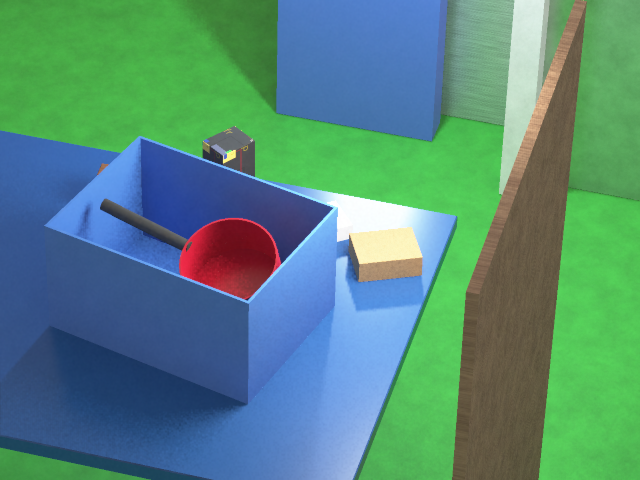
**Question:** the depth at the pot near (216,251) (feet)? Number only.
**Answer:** 15.0

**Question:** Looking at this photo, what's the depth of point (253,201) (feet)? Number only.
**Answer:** 15.1

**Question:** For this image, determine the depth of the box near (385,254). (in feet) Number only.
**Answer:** 15.4

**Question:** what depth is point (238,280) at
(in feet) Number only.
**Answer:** 15.0

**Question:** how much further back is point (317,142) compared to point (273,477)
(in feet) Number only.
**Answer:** 6.6

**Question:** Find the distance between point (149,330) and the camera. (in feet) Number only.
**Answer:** 14.7

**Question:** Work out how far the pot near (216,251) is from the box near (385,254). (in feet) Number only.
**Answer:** 1.0

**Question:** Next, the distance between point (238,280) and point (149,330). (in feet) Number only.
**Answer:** 0.6

